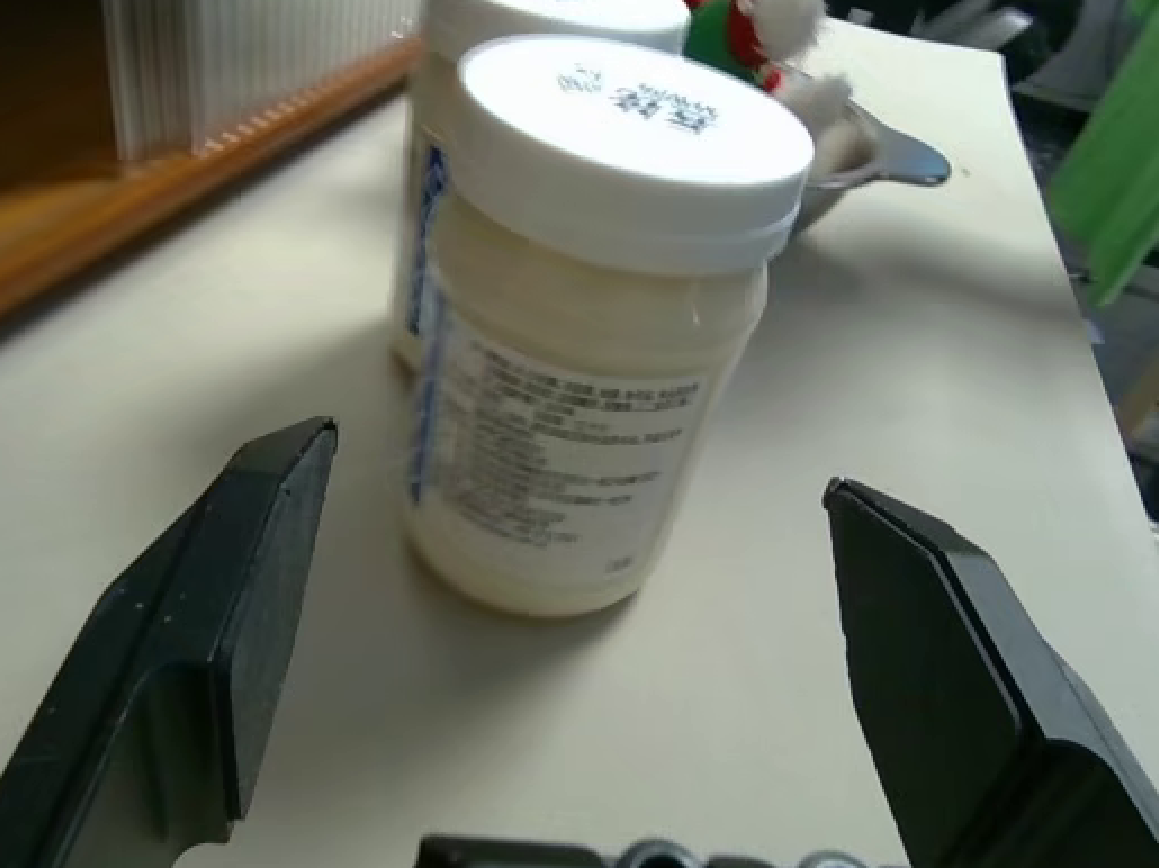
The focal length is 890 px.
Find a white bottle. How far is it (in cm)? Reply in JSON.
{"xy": [622, 203], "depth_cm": 13.4}
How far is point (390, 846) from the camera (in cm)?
15.3
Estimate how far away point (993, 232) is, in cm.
40.0
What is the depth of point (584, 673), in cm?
18.5
